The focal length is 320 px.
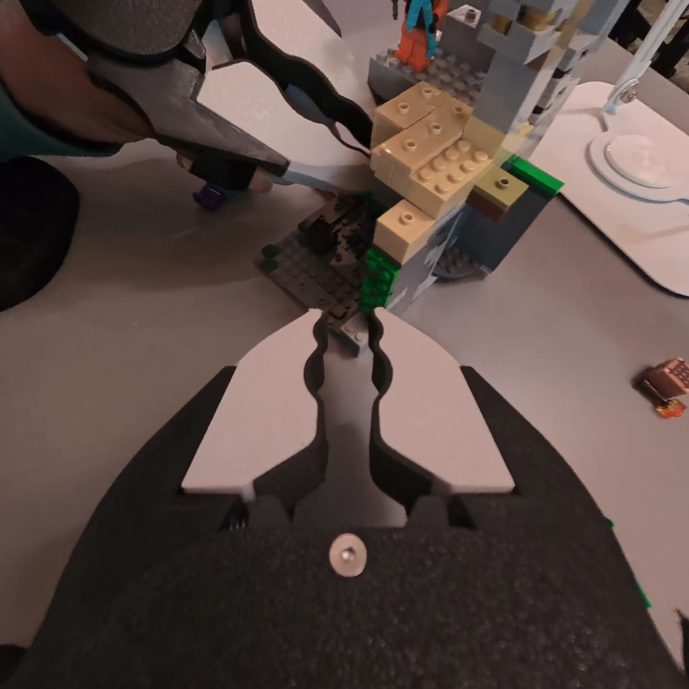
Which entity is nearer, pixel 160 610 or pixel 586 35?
pixel 160 610

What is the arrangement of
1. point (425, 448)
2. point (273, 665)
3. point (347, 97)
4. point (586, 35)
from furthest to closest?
point (347, 97)
point (586, 35)
point (425, 448)
point (273, 665)

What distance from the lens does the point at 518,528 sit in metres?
0.06

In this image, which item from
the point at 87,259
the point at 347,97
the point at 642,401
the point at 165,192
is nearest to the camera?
the point at 347,97

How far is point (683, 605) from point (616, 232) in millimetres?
226

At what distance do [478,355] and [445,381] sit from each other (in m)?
0.12

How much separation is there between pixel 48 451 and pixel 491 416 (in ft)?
0.67

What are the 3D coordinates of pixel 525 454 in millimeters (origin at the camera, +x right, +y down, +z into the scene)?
(40, 24, 69)

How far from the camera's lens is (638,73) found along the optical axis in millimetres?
262

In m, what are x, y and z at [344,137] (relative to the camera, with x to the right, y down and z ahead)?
(0.001, -0.178, 0.264)

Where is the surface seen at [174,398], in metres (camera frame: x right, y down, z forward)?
(-0.092, 0.029, 0.174)

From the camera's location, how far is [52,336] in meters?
0.18

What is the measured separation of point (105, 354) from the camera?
0.18 meters

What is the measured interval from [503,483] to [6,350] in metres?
0.25

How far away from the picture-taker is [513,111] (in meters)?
0.10

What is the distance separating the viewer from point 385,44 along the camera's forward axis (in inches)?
12.87

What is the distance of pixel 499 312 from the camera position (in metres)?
0.20

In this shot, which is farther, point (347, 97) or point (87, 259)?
point (87, 259)

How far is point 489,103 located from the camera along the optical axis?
106 millimetres

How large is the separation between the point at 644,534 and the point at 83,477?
0.28m

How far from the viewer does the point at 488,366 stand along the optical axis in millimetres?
190

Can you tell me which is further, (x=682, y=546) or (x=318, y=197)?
(x=318, y=197)

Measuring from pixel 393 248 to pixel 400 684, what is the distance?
0.12m
